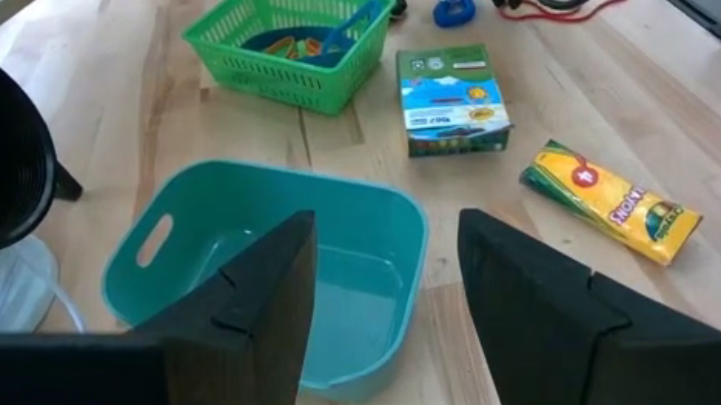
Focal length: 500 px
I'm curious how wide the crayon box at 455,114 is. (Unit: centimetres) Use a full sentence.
The true width of the crayon box at 455,114 is 7.2 cm.

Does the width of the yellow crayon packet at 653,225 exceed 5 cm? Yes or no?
No

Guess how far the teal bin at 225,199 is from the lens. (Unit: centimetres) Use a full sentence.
The range from the camera to the teal bin at 225,199 is 30.8 cm.

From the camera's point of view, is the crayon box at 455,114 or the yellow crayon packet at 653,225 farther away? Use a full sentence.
Of the yellow crayon packet at 653,225 and the crayon box at 455,114, the one farther from the camera is the crayon box.

